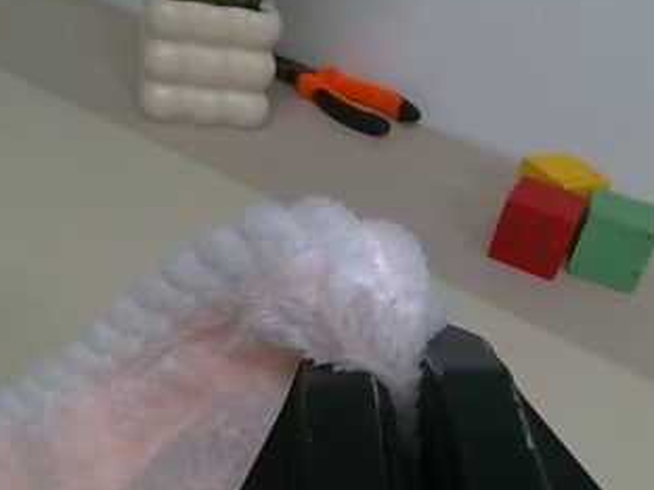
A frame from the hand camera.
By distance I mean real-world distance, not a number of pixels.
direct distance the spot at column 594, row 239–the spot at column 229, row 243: 0.402 metres.
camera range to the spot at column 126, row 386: 0.111 metres.
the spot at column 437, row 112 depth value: 0.633 metres.
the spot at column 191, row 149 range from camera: 0.524 metres.
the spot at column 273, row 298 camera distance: 0.090 metres.
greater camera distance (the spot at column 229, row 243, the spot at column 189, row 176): The spot at column 189, row 176.
